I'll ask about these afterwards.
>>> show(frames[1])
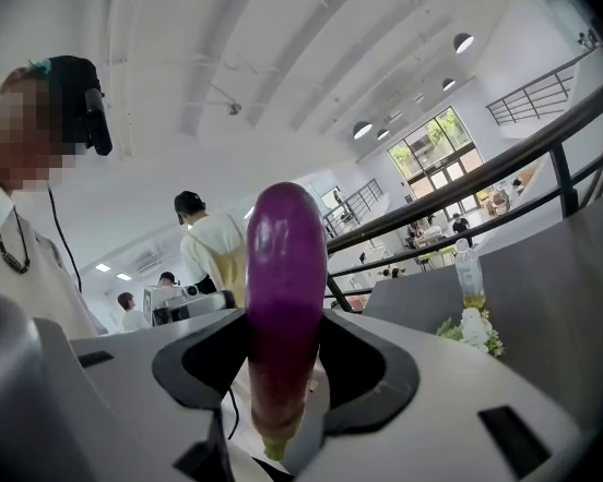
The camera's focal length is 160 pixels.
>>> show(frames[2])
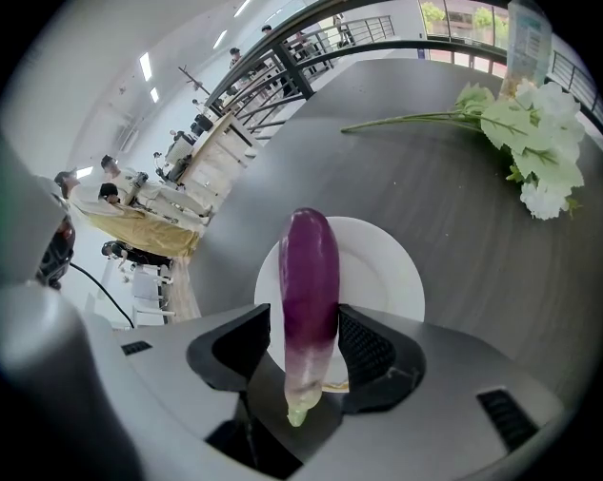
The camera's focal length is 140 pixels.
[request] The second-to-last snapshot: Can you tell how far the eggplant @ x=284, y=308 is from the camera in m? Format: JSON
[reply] {"value_m": 0.09}
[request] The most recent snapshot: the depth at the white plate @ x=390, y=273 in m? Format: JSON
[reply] {"value_m": 0.10}
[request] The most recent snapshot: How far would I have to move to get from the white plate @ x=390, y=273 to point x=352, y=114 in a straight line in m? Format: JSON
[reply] {"value_m": 0.24}
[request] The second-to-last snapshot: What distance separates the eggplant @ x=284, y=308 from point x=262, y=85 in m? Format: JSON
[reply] {"value_m": 3.75}
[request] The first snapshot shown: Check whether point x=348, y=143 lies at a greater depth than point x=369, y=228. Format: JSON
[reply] {"value": true}
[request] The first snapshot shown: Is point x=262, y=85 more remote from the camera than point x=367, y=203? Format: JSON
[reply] {"value": false}
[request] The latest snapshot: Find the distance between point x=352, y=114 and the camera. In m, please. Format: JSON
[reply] {"value_m": 0.18}
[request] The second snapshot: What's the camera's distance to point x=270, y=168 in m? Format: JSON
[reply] {"value_m": 0.23}
